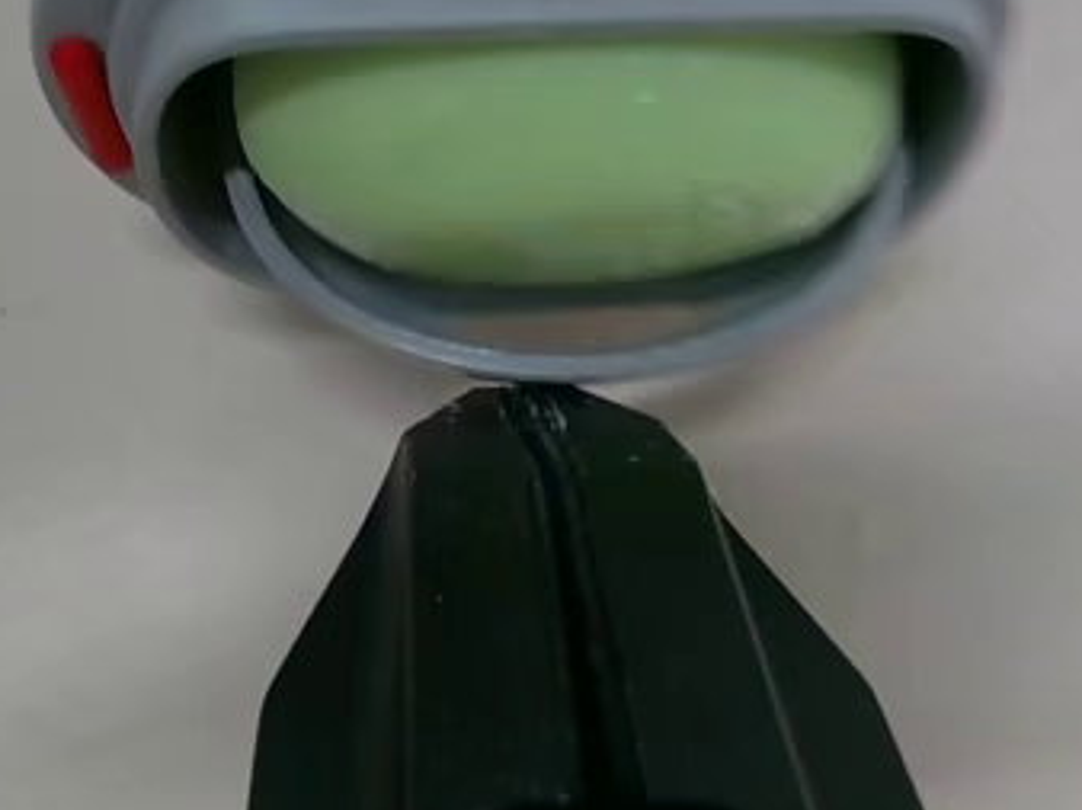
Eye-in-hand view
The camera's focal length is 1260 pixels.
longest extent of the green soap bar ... 44 millimetres
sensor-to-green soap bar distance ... 83 millimetres
